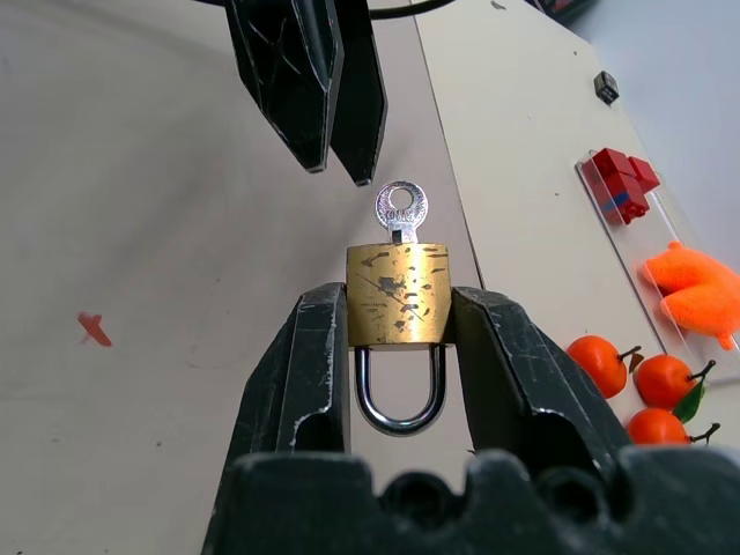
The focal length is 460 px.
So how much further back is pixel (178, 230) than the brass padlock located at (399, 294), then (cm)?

11.1 cm

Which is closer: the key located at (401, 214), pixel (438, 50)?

the key located at (401, 214)

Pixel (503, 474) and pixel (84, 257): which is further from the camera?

pixel (84, 257)

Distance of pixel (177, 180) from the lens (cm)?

21.9 cm

